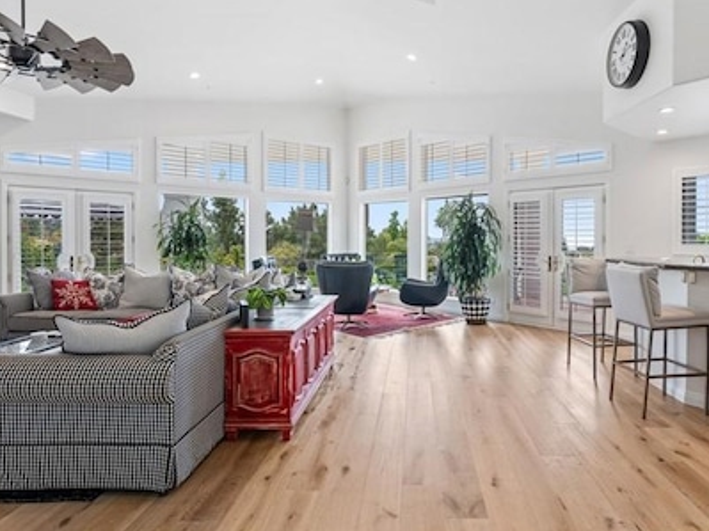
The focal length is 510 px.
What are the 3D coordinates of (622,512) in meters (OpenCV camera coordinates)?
(1.23, 1.13, 2.28)

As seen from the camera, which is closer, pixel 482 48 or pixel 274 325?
pixel 274 325

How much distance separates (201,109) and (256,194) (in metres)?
1.57

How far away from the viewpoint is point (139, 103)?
8084 millimetres

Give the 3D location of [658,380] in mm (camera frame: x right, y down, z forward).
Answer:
(2597, 986, 4162)

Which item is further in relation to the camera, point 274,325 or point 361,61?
point 361,61

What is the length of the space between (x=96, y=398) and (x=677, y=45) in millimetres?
4329

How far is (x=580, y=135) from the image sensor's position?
658 centimetres

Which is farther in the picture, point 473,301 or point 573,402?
point 473,301

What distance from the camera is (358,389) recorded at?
4.34 metres

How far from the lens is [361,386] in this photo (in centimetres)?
444

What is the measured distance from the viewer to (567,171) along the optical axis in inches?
266

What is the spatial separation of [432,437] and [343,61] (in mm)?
5078

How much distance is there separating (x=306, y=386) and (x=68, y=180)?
5.67 m

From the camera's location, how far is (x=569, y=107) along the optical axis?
671 centimetres

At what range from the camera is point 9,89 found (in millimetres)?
7169

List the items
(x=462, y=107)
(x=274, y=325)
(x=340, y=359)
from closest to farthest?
(x=274, y=325)
(x=340, y=359)
(x=462, y=107)

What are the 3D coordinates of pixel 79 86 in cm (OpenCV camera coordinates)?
(-200, -133, 399)

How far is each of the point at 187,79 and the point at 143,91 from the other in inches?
36.1

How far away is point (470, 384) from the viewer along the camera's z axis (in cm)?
440

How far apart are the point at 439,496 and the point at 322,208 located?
7.43m

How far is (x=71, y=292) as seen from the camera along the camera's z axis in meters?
5.72

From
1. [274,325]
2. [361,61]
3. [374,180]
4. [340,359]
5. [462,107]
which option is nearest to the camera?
[274,325]
